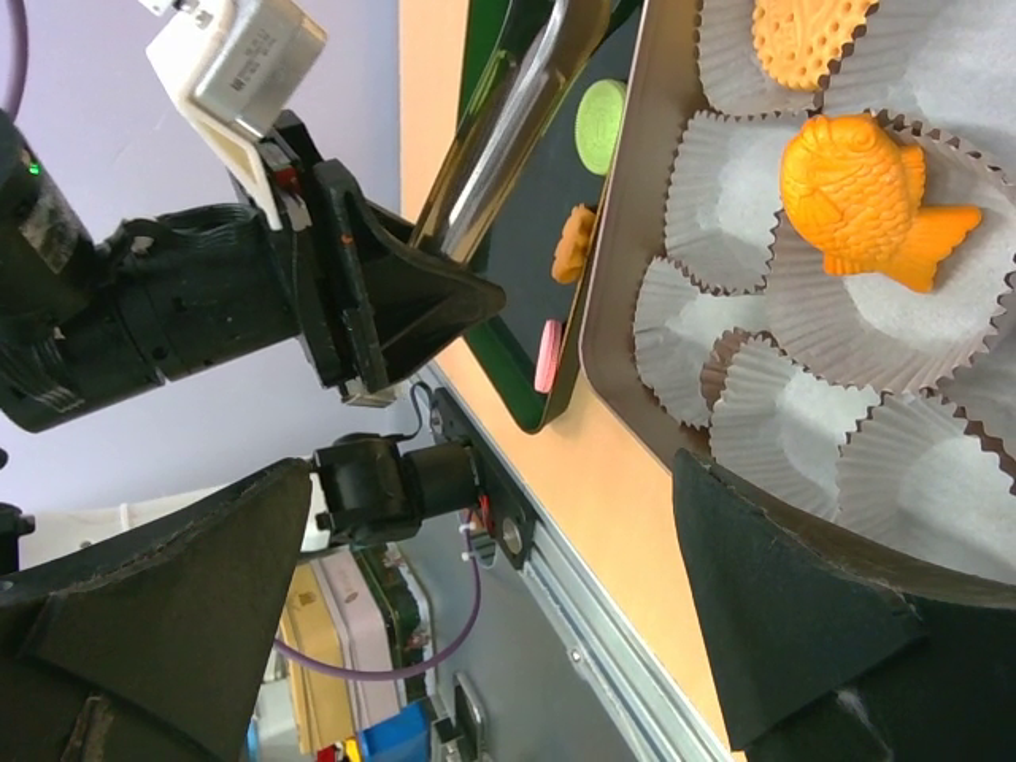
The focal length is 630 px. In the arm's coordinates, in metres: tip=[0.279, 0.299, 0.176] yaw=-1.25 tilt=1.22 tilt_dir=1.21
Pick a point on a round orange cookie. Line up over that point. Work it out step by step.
Round orange cookie: pixel (799, 35)
Where the gripper would land: (877, 395)
Offset right in the picture ~ -0.029 m
Offset up in the picture ~ 0.114 m
Picture right, in the arm's axes = (cos(yaw), sin(yaw)) = (cos(-1.25), sin(-1.25)) = (0.315, -0.949)
Picture up, in the arm's axes = (-sin(yaw), cos(yaw)) = (0.949, 0.315)
Move = offset right * picture right + offset up * picture up = -0.029 * (0.315, -0.949) + 0.114 * (0.949, 0.315) = (0.099, 0.063) m
New position = tip + move = (0.279, 0.299) + (0.099, 0.063) = (0.378, 0.362) m
Length of the move = sqrt(0.099**2 + 0.063**2) = 0.117 m
Lined up before the move (within 0.02 m)? 0.117 >= 0.02, so no
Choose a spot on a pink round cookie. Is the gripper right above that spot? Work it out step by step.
Pink round cookie: pixel (548, 361)
Where the gripper would land: (877, 395)
Offset right in the picture ~ -0.190 m
Offset up in the picture ~ -0.021 m, after correcting for the viewing angle (in raw pixels, the point is above the landing spot)
Picture right, in the arm's axes = (cos(yaw), sin(yaw)) = (cos(-1.25), sin(-1.25)) = (0.315, -0.949)
Picture up, in the arm's axes = (-sin(yaw), cos(yaw)) = (0.949, 0.315)
Move = offset right * picture right + offset up * picture up = -0.190 * (0.315, -0.949) + (-0.021) * (0.949, 0.315) = (-0.080, 0.174) m
New position = tip + move = (0.279, 0.299) + (-0.080, 0.174) = (0.199, 0.473) m
Length of the move = sqrt((-0.080)**2 + 0.174**2) = 0.192 m
Lined up (within 0.02 m)? 0.192 >= 0.02, so no
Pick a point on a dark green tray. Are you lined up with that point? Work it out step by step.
Dark green tray: pixel (513, 257)
Where the gripper would land: (877, 395)
Offset right in the picture ~ -0.279 m
Offset up in the picture ~ 0.036 m
Picture right, in the arm's axes = (cos(yaw), sin(yaw)) = (cos(-1.25), sin(-1.25)) = (0.315, -0.949)
Picture up, in the arm's axes = (-sin(yaw), cos(yaw)) = (0.949, 0.315)
Move = offset right * picture right + offset up * picture up = -0.279 * (0.315, -0.949) + 0.036 * (0.949, 0.315) = (-0.054, 0.276) m
New position = tip + move = (0.279, 0.299) + (-0.054, 0.276) = (0.225, 0.575) m
Length of the move = sqrt((-0.054)**2 + 0.276**2) = 0.281 m
Lined up (within 0.02 m)? 0.281 >= 0.02, so no
